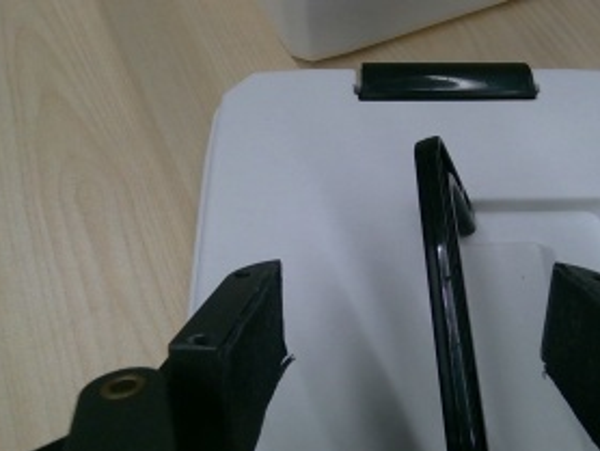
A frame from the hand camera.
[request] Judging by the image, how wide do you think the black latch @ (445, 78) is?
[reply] 0.6 inches
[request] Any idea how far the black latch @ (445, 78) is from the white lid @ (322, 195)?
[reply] 2.6 inches
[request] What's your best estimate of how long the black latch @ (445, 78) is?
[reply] 2.7 inches
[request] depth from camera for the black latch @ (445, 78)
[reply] 7.0 inches
